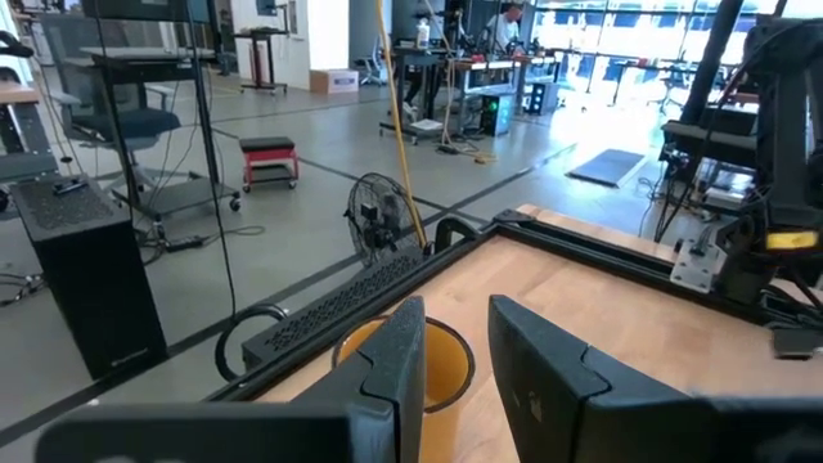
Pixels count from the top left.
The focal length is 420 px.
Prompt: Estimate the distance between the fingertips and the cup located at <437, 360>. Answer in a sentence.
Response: Measured at the fingertips, my distance to the cup located at <437, 360> is 28.3 cm.

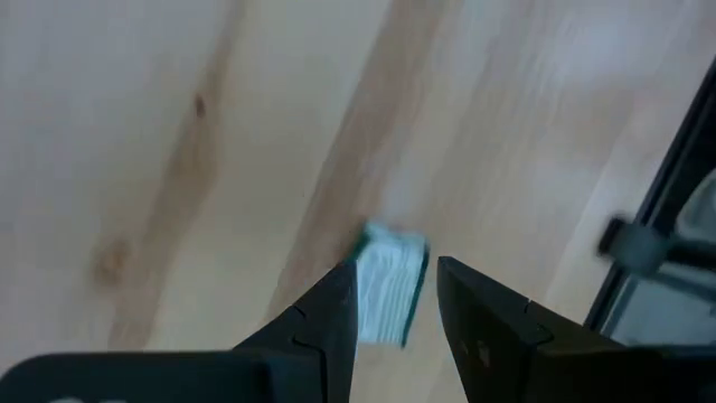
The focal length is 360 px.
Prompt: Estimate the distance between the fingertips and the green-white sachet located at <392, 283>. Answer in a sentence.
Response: Measured at the fingertips, my distance to the green-white sachet located at <392, 283> is 5.8 cm.

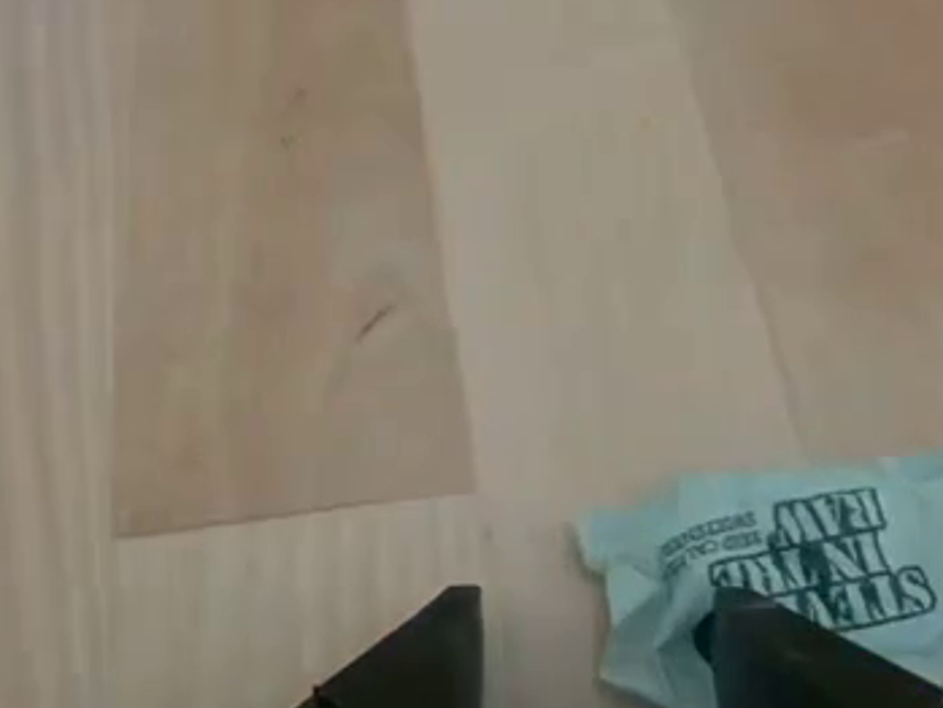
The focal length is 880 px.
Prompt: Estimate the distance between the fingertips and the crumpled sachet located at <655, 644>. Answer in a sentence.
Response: Measured at the fingertips, my distance to the crumpled sachet located at <655, 644> is 0.9 cm.

